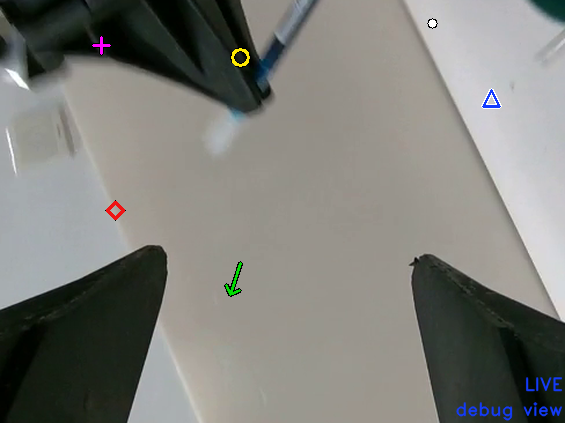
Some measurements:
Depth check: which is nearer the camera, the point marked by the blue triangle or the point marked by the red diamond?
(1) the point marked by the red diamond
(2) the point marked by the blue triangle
(2)
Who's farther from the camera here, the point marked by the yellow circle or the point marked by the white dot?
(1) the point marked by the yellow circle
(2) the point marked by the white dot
(2)
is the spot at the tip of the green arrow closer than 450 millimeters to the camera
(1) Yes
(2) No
(2)
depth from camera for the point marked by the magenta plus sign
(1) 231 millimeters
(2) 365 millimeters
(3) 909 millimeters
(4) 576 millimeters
(1)
